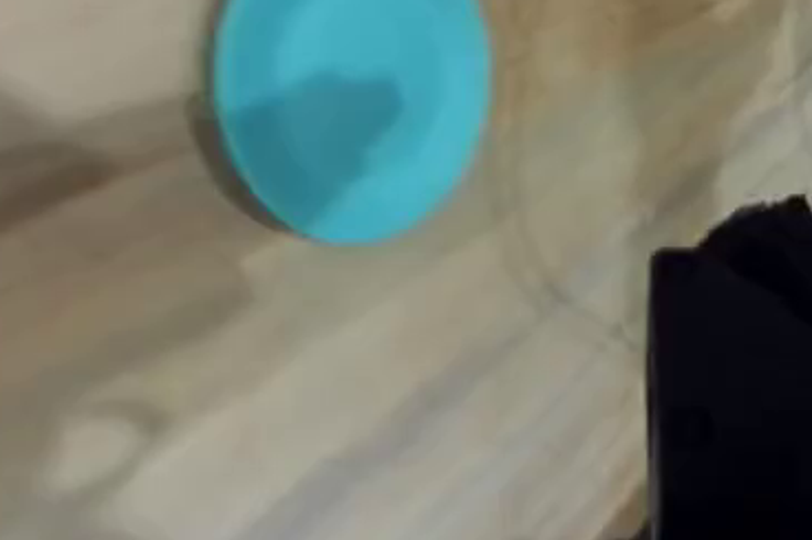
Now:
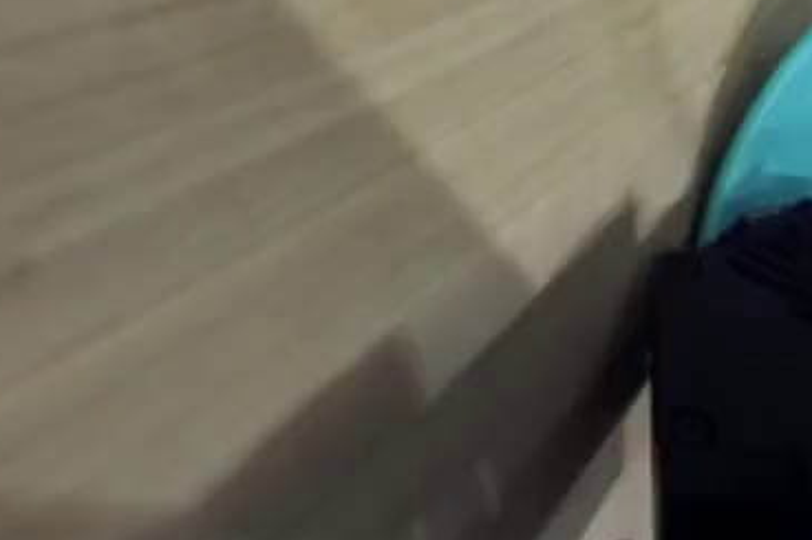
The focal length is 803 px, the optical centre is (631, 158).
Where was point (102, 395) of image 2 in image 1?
out of view
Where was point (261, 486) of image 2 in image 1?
out of view
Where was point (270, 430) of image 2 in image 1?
out of view
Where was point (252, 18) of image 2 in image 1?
out of view
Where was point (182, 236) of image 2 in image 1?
out of view
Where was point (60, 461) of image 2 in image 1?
out of view
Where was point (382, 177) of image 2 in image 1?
out of view
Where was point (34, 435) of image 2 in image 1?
out of view
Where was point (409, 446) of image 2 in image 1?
out of view
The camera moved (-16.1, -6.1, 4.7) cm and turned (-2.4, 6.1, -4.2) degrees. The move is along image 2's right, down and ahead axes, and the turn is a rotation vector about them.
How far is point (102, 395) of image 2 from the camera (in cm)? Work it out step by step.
Match in image 1: out of view, so can't triangulate
Depth by eye ≈ 6.3 cm
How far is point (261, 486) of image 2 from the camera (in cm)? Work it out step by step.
Match in image 1: out of view, so can't triangulate
Depth by eye ≈ 8.1 cm
